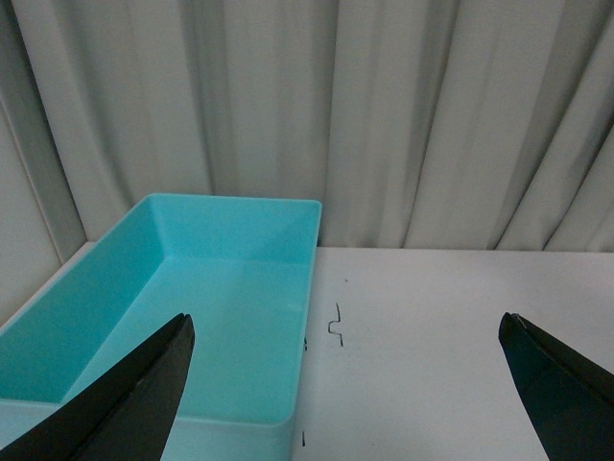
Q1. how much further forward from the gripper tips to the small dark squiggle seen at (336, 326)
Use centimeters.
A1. roughly 26.0 cm

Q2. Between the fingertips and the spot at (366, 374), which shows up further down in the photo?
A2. the spot at (366, 374)

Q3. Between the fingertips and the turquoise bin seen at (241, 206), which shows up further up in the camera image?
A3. the turquoise bin seen at (241, 206)

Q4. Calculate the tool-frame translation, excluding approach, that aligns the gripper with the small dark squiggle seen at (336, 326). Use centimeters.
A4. right by 2.6 cm, down by 24.8 cm

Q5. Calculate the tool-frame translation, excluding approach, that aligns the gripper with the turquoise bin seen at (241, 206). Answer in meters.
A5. left by 0.095 m, down by 0.150 m

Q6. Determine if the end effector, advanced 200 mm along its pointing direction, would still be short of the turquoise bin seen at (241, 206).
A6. yes

